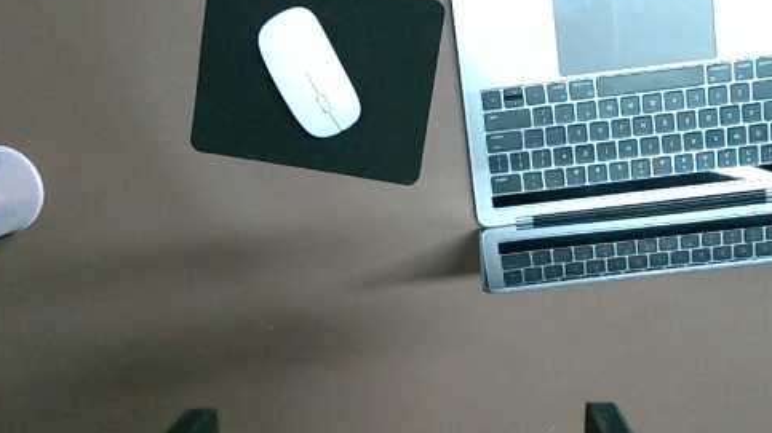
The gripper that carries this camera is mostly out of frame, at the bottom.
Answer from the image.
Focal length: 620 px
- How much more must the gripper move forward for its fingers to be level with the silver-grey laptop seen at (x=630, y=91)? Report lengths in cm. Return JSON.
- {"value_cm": 37.6}
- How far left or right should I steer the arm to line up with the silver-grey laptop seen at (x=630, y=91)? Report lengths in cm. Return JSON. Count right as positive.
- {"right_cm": 16.9}
